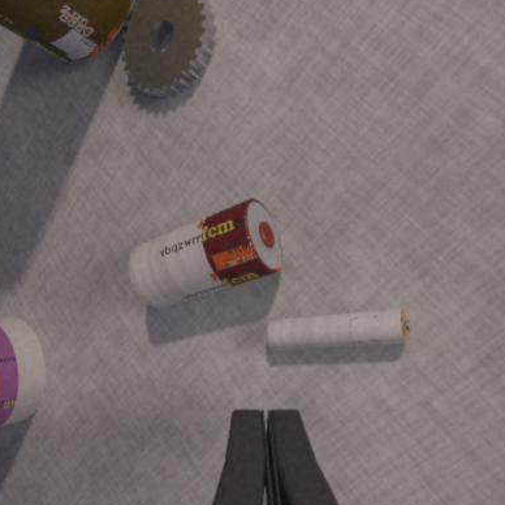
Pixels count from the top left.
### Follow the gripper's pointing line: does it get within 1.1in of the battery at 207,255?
no

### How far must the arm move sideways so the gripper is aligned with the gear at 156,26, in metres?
Looks like 0.040m left.

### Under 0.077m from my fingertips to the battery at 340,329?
yes

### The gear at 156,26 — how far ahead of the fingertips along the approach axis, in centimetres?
10.4cm.

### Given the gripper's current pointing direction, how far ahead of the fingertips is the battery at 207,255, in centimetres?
Around 3.1cm to go.

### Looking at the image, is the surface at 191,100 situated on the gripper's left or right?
Left, judging by the image.

